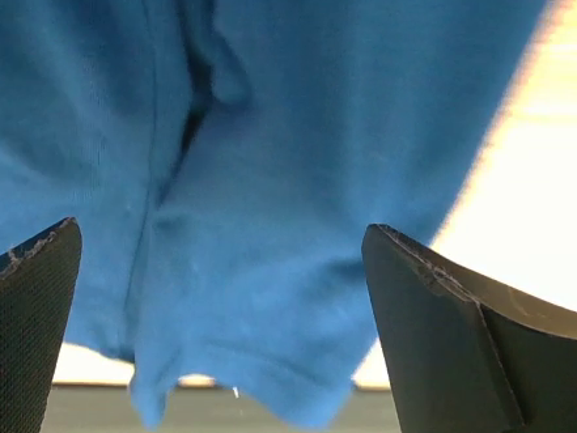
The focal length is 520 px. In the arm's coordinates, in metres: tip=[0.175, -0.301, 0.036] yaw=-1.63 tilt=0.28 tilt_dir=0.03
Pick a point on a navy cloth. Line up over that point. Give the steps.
Navy cloth: pixel (230, 62)
Going straight down, the gripper lands at: (226, 198)
Offset right in the image: about 0.000 m
Offset up in the image: about 0.043 m
Image right, in the arm's axes = (cos(yaw), sin(yaw)) = (cos(-1.63), sin(-1.63)) = (-0.059, -0.998)
Image up, in the arm's axes = (-sin(yaw), cos(yaw)) = (0.998, -0.059)
Move = offset right * image right + offset up * image up = 0.000 * (-0.059, -0.998) + 0.043 * (0.998, -0.059) = (0.043, -0.003) m
New position = tip + move = (0.175, -0.301) + (0.043, -0.003) = (0.218, -0.304) m
Length of the move = sqrt(0.043^2 + (-0.003)^2) = 0.043 m
Lined up before the move (within 0.02 m)? 0.043 >= 0.02, so no
